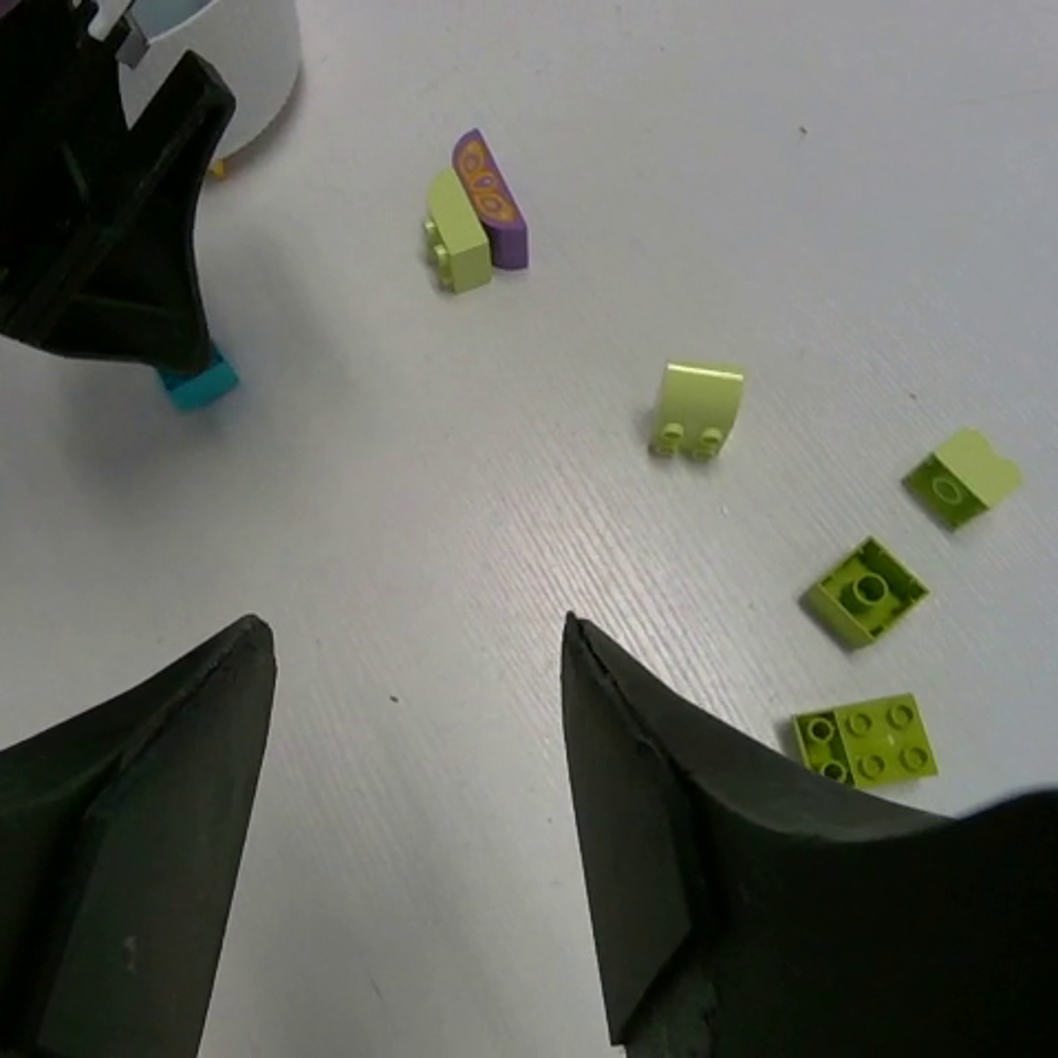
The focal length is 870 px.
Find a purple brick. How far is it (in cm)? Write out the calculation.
Position in the image: (474, 164)
Edges: (466, 135), (520, 268)
Apparent size = √((520 − 466)² + (268 − 135)²) = 144 px
Physical size ≈ 6.8 cm
Distance = focal length × physical size / apparent size = 870 × 6.8 / 144 = 41.1 cm
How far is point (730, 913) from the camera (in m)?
0.063
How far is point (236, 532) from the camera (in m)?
0.399
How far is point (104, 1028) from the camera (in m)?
0.080
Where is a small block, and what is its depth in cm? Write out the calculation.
Position in the image: (699, 395)
Edges: (658, 403), (734, 418)
Apparent size = √((734 − 658)² + (418 − 403)²) = 77 px
Physical size ≈ 3.2 cm
Distance = focal length × physical size / apparent size = 870 × 3.2 / 77 = 36.2 cm
